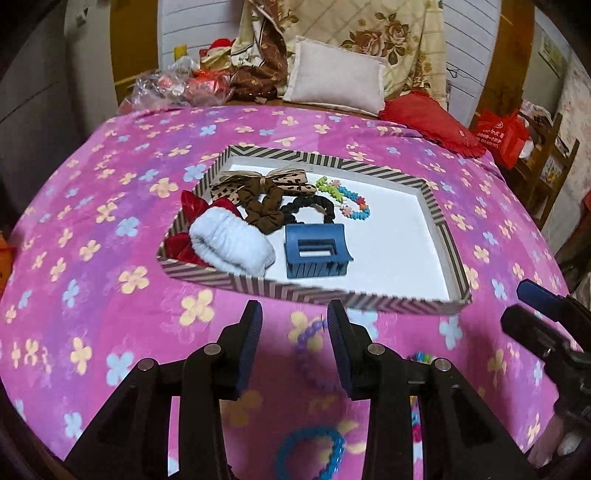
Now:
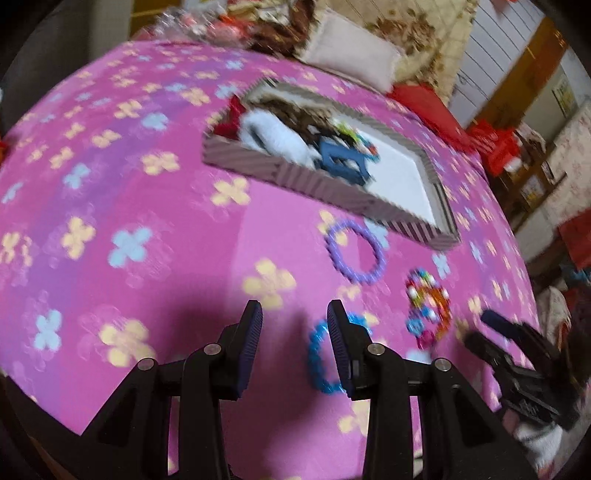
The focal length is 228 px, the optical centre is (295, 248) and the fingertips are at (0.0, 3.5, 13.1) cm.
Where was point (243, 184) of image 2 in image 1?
[207, 297]
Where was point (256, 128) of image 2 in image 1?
[203, 238]
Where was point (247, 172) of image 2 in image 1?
[209, 284]
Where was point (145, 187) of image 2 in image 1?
[123, 309]
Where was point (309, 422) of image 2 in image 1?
out of view
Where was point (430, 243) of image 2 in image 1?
[434, 312]
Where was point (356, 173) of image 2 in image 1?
[329, 260]
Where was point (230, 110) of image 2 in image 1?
[184, 212]
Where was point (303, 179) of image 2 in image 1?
[261, 287]
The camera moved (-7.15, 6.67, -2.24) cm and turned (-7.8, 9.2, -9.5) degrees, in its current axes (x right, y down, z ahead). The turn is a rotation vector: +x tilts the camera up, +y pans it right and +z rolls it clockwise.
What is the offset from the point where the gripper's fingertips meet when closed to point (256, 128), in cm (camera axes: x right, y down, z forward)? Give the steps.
Match in image 1: (203, 238)
Lens distortion: large, but it mostly cancels out here
Corrected for the turn = (203, 238) rotated by (7.8, -9.2, 9.5) degrees = (161, 184)
Shift in x = 161 - 256 = -95 px
Pixels from centre = 161 - 295 = -134 px
Depth = (focal length * move right - pixels from centre * move ahead) / shift = (228 * (-7.15) - (-134) * (-2.24)) / (-95) = (-1630.2 - 300.16) / (-95) = -1930.36 / (-95) = 20.3 cm
Right of the camera ~ -3.9 cm
Down from the camera ~ -12.0 cm
Offset = (right, down, depth) - fingertips = (-3.9, -12.0, 20.3) - (0.0, 3.5, 13.1) = (-3.9, -15.5, 7.2) cm
If I closed now, would that point be between the fingertips? no
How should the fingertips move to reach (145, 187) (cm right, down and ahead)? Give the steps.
Match in image 1: (123, 309)
Lens distortion: too large to triangulate
Depth ~ 17.9 cm
Right of the camera ~ -14.5 cm
Down from the camera ~ -5.8 cm
Offset = (right, down, depth) - fingertips = (-14.5, -5.8, 17.9) - (0.0, 3.5, 13.1) = (-14.5, -9.3, 4.8) cm
If I closed now, would that point be between the fingertips? no
